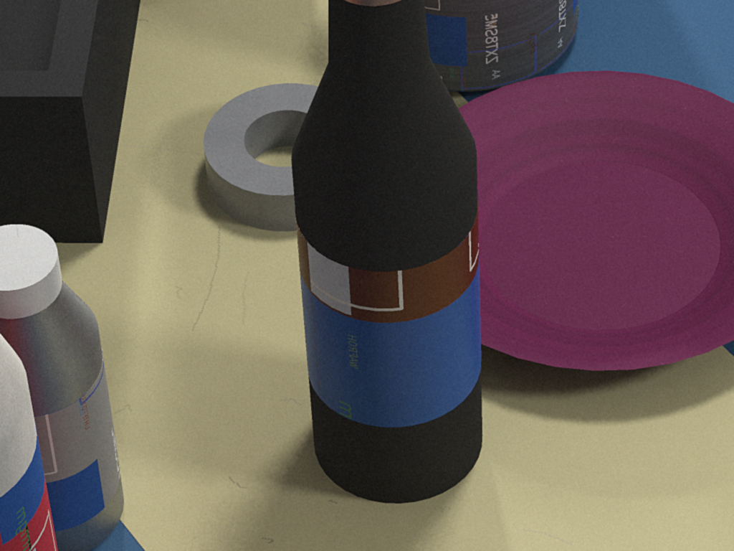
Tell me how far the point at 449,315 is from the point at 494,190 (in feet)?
0.541

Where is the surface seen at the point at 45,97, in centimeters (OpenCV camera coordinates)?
(-11.7, -6.5, 110.8)

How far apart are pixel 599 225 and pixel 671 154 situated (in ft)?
0.147

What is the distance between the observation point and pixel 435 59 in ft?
3.920

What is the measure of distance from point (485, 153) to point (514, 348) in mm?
110

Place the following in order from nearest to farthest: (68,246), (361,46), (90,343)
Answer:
(361,46) < (90,343) < (68,246)

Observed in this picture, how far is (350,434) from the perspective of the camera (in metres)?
1.045

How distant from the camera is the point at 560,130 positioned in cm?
117.9

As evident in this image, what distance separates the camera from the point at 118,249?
1.158 m

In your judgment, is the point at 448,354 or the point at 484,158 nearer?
the point at 448,354

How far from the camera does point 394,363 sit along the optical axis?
3.322ft

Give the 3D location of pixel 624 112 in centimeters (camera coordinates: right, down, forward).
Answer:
(10.0, -6.3, 118.0)

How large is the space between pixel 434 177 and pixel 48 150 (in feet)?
0.703

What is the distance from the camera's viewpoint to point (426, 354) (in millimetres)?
1013

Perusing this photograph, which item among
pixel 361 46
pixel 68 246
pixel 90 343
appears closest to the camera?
pixel 361 46

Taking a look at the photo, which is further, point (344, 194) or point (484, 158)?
point (484, 158)

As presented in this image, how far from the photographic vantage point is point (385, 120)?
3.119ft

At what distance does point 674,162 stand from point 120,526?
0.867 feet

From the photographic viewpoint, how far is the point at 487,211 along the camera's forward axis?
1157 millimetres

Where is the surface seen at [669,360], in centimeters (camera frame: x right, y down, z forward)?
(10.7, 3.0, 107.9)

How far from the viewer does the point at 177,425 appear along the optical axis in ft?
3.588

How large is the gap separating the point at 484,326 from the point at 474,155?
129 mm

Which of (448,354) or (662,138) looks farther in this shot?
(662,138)
